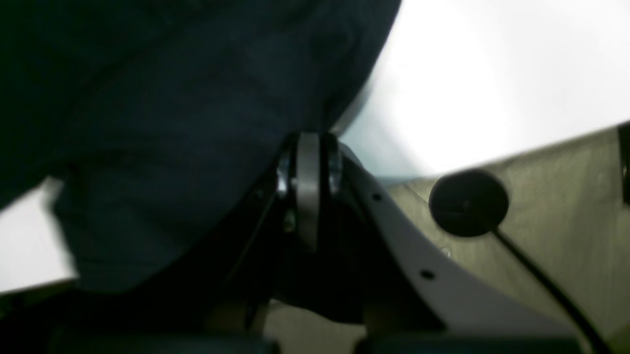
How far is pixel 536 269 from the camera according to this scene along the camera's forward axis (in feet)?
2.620

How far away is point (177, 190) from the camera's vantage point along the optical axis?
0.162m

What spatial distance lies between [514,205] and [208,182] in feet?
2.885

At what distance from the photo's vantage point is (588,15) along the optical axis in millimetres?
108

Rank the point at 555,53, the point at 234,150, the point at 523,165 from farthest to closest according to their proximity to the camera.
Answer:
1. the point at 523,165
2. the point at 234,150
3. the point at 555,53

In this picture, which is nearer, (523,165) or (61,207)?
(61,207)

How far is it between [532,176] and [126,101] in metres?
0.921

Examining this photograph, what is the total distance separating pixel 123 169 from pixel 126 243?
4.6 centimetres

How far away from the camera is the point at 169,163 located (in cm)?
16.0

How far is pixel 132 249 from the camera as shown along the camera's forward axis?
0.550 ft

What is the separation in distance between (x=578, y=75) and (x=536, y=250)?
0.902m

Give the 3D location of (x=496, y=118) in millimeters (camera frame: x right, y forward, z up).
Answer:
(83, 123, 27)

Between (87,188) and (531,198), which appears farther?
(531,198)

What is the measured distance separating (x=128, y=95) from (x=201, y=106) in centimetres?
4.7

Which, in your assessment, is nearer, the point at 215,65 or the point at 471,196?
the point at 215,65

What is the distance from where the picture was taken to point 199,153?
15.8 centimetres

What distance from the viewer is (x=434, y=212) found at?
0.805 m

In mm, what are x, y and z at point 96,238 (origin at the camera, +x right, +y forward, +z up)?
(-139, 169, -39)

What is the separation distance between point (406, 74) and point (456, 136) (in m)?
0.038

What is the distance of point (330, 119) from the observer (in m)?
0.129

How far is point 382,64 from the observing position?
0.126 meters

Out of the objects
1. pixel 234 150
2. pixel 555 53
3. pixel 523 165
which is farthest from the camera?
pixel 523 165

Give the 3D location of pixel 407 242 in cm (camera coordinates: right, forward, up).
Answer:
(2.2, 6.4, -1.5)
